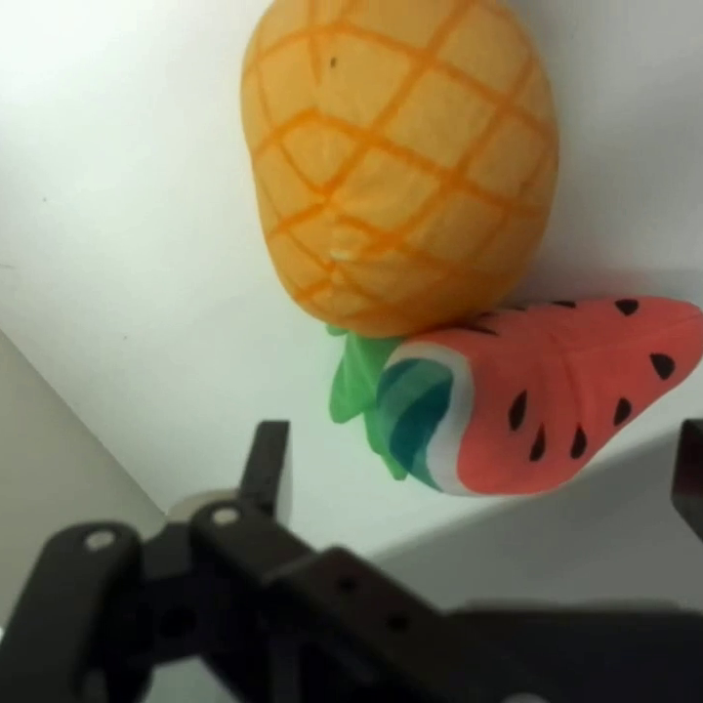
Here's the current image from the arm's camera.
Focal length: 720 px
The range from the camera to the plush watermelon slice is 19.2cm.
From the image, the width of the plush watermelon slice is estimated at 5.3cm.
